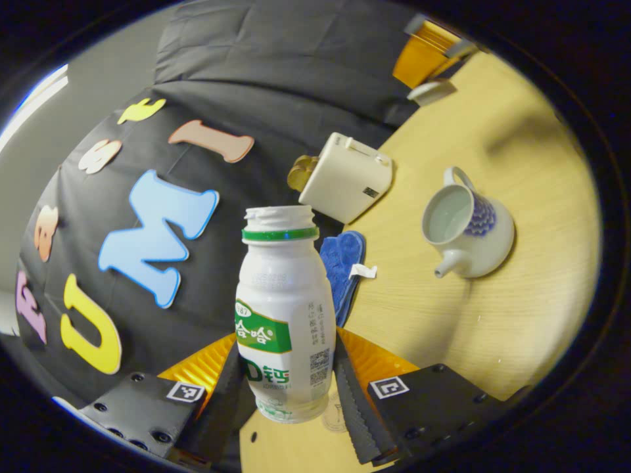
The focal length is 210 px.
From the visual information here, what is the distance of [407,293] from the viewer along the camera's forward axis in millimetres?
265

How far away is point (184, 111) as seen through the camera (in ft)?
2.032

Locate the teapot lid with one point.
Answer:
[430,91]

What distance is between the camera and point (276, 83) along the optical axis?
58.0cm

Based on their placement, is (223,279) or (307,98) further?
(307,98)

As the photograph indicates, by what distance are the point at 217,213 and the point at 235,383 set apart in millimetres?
557

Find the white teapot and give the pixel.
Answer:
(470, 229)

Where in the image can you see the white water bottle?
[284, 309]

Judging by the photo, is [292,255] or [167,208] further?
[167,208]

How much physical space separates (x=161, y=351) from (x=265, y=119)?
0.971 meters

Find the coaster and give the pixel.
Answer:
[332,417]

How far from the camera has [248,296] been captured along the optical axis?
0.309 feet

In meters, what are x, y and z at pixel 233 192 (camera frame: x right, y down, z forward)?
(-0.242, -0.152, 0.584)

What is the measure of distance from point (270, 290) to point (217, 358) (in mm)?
59

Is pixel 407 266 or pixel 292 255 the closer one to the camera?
pixel 292 255

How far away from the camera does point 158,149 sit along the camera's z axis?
54.8cm

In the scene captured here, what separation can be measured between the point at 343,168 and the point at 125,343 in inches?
32.86

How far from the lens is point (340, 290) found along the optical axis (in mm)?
387

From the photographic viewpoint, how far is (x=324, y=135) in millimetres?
723

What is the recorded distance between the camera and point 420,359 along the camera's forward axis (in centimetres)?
17.3

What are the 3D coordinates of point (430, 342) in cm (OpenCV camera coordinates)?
(13.3, 12.9, 17.8)
